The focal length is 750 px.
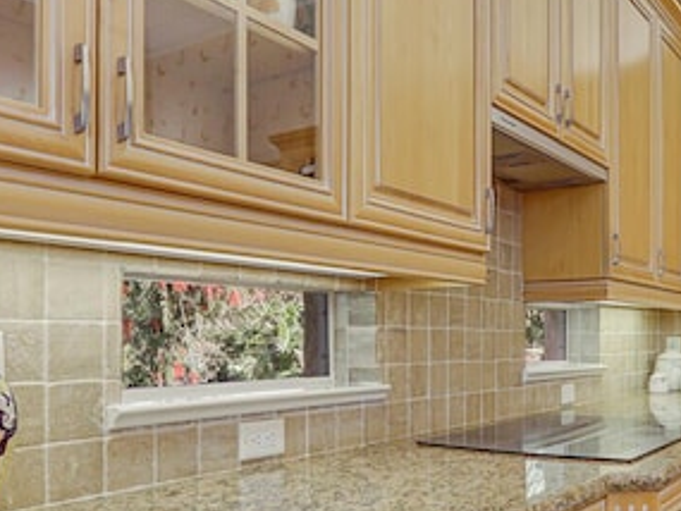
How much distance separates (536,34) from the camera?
6.13 ft

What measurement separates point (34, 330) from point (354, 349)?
2.59ft

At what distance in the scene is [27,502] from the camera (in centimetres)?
116

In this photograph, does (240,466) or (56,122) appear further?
(240,466)

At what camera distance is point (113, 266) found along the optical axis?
132cm

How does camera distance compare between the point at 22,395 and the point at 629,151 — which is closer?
the point at 22,395

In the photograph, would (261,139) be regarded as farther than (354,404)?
No

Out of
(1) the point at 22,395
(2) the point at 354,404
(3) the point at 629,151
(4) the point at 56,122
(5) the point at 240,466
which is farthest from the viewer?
(3) the point at 629,151

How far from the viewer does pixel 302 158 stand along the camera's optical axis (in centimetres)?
125

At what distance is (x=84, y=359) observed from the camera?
1253 millimetres

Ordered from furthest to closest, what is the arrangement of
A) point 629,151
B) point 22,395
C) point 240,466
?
point 629,151 → point 240,466 → point 22,395

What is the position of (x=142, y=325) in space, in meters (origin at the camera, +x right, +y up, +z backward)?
(-0.36, -0.13, -1.42)

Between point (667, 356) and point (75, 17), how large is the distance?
9.85 feet

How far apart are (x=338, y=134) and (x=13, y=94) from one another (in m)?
0.55

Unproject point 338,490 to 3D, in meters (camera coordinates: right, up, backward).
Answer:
(0.00, -0.41, -1.30)

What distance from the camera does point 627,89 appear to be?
2.41m

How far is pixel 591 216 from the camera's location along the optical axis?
2275mm

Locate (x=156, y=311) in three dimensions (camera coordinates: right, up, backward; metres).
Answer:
(-0.34, -0.11, -1.45)

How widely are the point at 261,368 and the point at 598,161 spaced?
47.3 inches

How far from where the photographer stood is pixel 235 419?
4.84 feet

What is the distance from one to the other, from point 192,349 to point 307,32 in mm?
647

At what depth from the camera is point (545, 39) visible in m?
1.91

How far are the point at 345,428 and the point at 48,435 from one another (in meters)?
0.69
